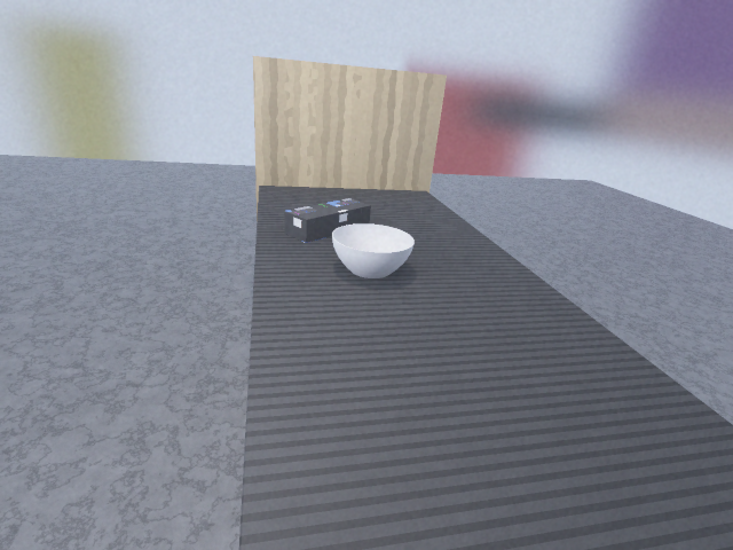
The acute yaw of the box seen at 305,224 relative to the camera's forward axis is 40 degrees.
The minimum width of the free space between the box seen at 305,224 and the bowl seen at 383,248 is 12 cm.
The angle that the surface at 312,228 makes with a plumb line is 0 degrees.
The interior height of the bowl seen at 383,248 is 7 cm.
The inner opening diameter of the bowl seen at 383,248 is 17 cm.
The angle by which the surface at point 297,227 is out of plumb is 0 degrees.
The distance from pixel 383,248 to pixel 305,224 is 20 cm.
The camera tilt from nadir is 65 degrees.
